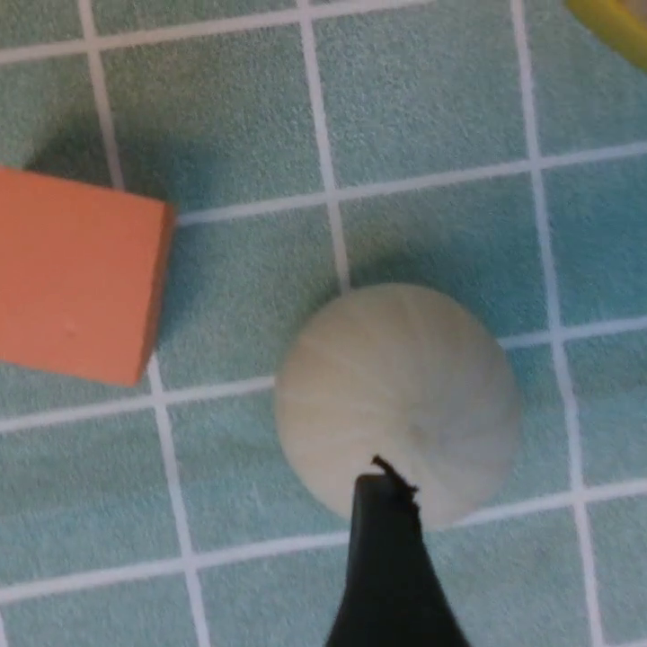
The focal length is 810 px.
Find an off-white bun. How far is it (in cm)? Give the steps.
Position in the image: (397, 392)
Opposite edges: (276, 389), (519, 418)
Apparent span = √((519 − 276)² + (418 − 389)²) = 245 px
Real span ≈ 5.2 cm
Distance from the camera = focal length × real span / apparent span = 810 × 5.2 / 245 = 17.2 cm
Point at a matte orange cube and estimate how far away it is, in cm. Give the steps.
Position in the image: (69, 239)
Opposite edges: (44, 369), (80, 183)
Apparent span = √((80 − 44)² + (369 − 183)²) = 189 px
Real span ≈ 3.6 cm
Distance from the camera = focal length × real span / apparent span = 810 × 3.6 / 189 = 15.4 cm
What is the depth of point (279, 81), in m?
0.187
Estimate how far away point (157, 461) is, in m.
0.193
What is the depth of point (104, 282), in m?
0.154
